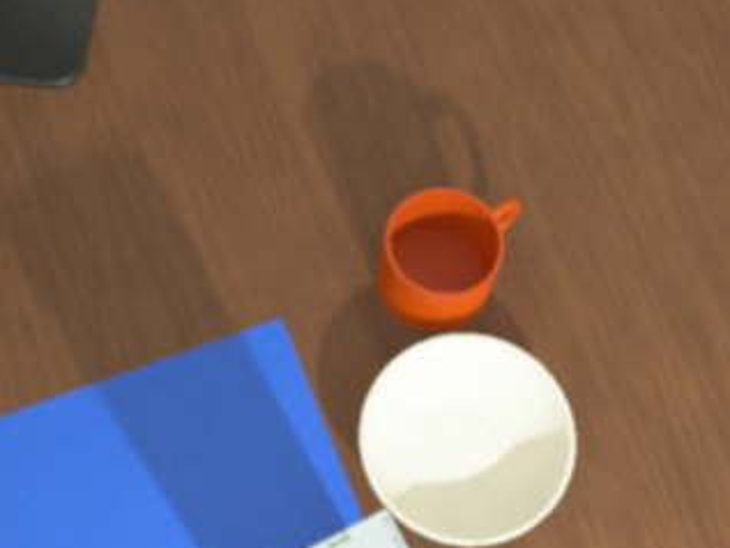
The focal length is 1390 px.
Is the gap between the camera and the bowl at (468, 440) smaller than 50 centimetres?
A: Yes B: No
B

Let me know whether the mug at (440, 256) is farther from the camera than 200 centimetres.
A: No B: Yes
A

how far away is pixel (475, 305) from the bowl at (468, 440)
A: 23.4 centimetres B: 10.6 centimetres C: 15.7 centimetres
B

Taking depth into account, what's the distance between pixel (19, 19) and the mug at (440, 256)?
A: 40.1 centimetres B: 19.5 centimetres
A

